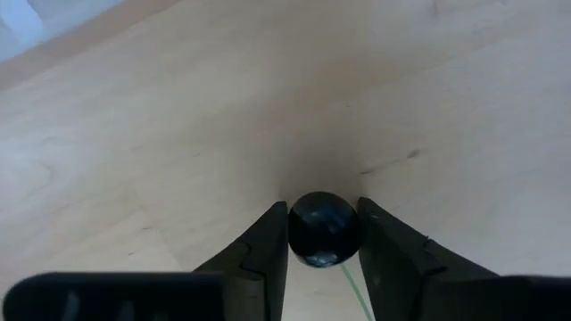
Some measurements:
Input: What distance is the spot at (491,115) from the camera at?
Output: 88 mm.
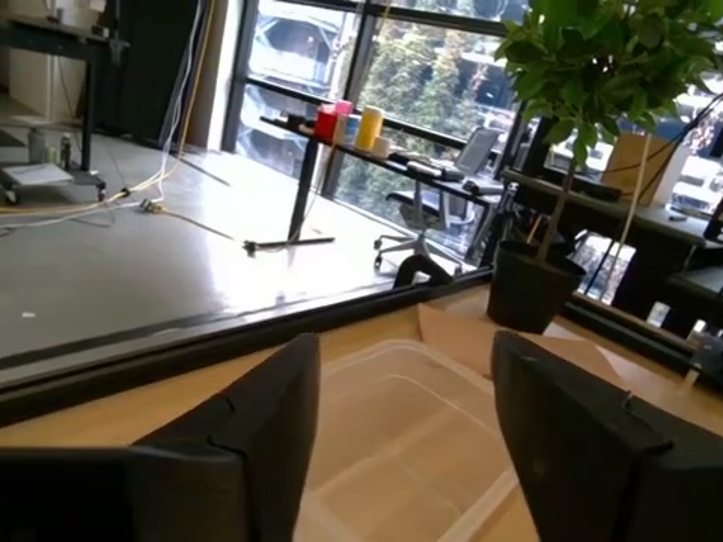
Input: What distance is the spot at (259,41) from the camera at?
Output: 4180 mm.
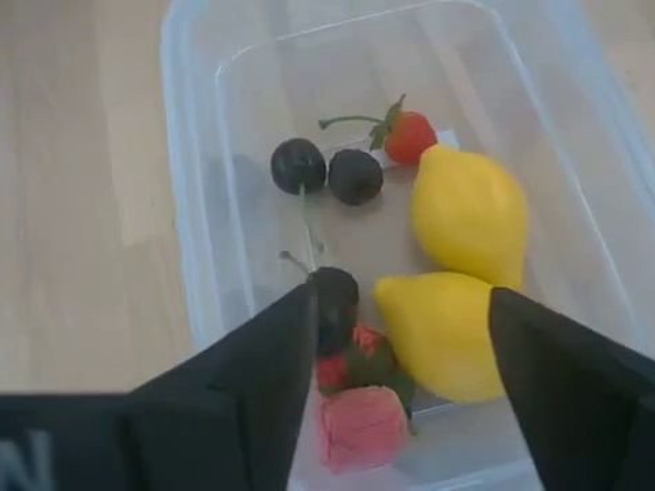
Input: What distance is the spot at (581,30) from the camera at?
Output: 223 mm.
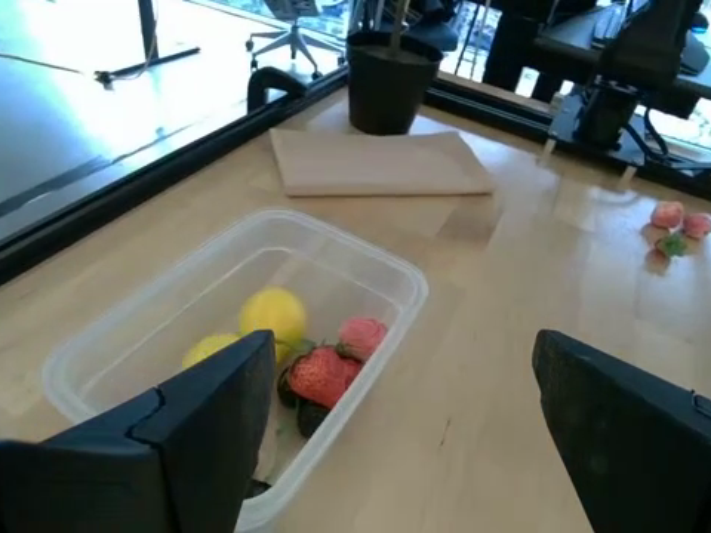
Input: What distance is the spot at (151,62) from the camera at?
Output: 2608 mm.
